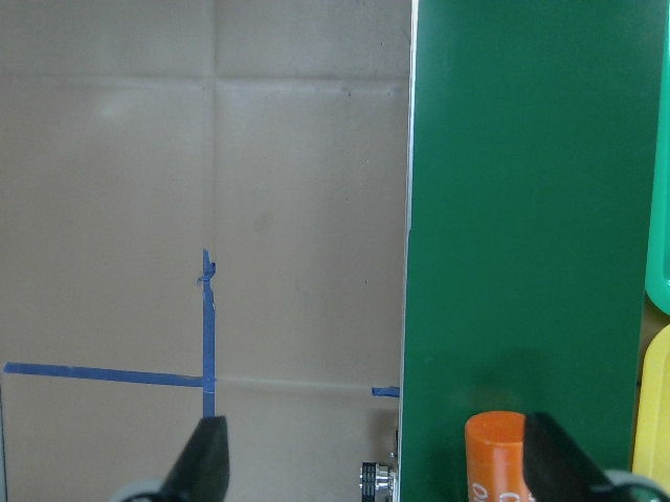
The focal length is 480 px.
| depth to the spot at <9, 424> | 43 centimetres |
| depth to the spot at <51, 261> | 41 centimetres |
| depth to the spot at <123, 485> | 43 centimetres |
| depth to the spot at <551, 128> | 30 centimetres |
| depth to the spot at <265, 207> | 39 centimetres |
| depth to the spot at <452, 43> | 29 centimetres |
